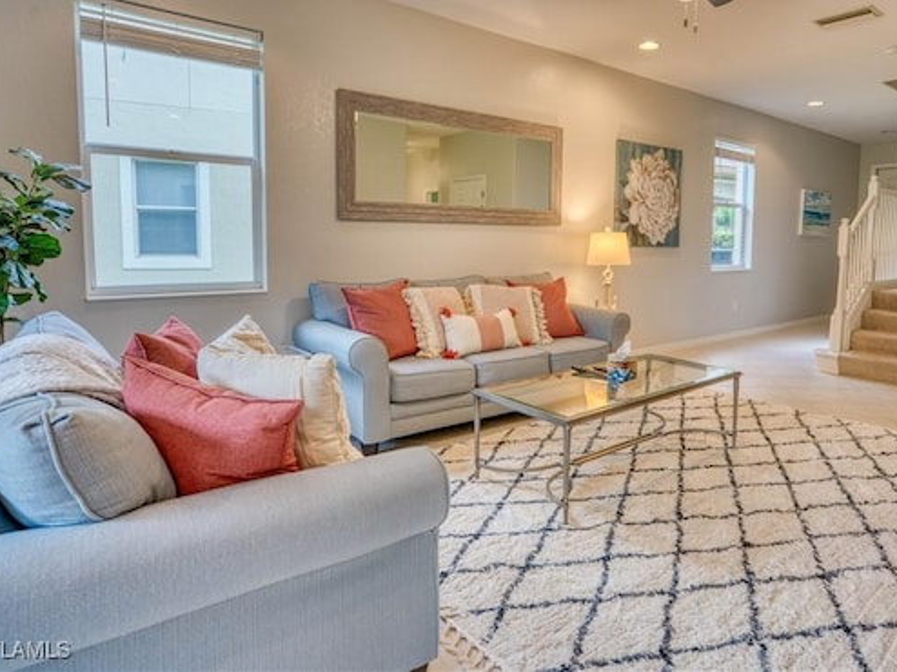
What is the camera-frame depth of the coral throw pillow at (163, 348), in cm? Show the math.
Edge pixels: (123, 355), (198, 376)
Real size across the line of sight ≈ 22.5 cm
Size in the image = √((198 - 123)² + (376 - 355)²) = 78 px
Focal length ≈ 580 px
Distance = focal length · real size / size in the image = 580 · 22.5 / 78 = 167.3 cm
